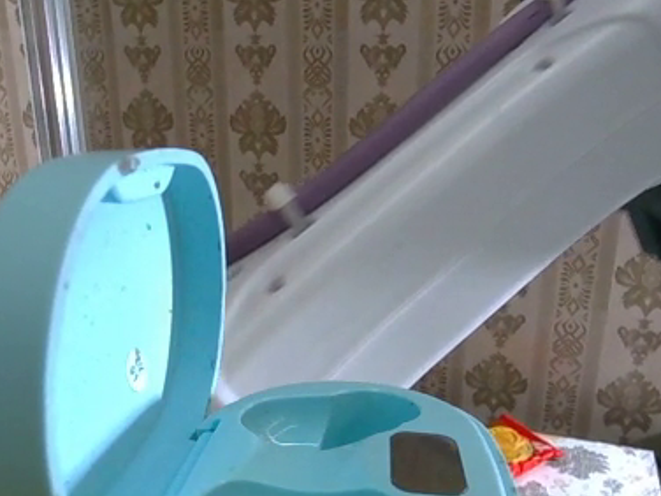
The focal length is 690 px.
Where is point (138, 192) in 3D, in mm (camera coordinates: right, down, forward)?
(-21, -6, 76)

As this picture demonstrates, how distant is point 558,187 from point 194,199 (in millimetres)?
128

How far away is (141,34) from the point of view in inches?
31.33

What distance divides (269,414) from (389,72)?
65.8 cm

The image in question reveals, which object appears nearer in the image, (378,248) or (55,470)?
(55,470)

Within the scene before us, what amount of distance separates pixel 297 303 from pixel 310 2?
2.023ft

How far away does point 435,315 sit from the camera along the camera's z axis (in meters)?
0.185

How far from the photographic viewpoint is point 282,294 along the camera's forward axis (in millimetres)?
170

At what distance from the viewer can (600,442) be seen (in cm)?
72.9

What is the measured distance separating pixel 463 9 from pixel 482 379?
38.5cm

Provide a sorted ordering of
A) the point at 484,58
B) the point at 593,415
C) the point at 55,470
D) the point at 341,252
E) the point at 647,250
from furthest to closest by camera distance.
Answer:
the point at 593,415
the point at 647,250
the point at 484,58
the point at 341,252
the point at 55,470

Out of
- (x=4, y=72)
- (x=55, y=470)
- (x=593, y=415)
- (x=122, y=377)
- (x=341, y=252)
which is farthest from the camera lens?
(x=4, y=72)

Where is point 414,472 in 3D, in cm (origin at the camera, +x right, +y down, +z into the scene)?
(0.9, 2.5, 7.4)

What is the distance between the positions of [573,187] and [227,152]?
0.637 m

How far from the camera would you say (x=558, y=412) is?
2.417 ft

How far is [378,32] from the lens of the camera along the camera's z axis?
71.1 cm

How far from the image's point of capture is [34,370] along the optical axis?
2.07 inches

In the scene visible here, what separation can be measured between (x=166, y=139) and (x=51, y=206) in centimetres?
78.9

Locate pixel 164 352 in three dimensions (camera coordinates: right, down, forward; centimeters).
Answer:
(-2.3, 1.5, 9.5)

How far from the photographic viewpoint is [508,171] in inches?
7.26

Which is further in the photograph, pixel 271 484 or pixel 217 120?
pixel 217 120

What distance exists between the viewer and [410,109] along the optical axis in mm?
199

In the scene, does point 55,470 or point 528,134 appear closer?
point 55,470
